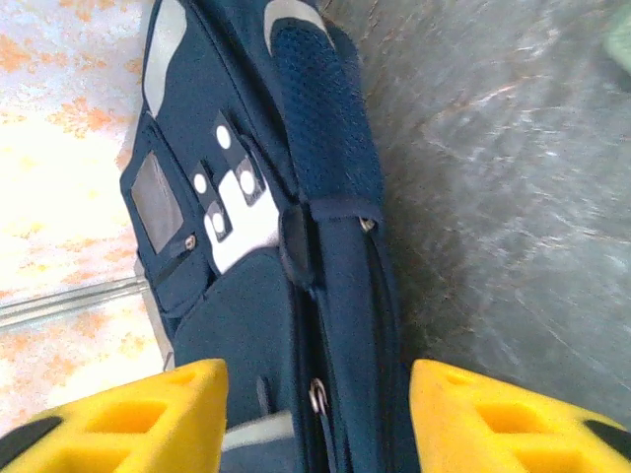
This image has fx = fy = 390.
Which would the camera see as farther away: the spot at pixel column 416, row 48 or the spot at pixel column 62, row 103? the spot at pixel column 62, row 103
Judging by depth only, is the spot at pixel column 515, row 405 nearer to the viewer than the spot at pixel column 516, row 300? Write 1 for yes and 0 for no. 1
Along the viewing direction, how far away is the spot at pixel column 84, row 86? 34.2 cm
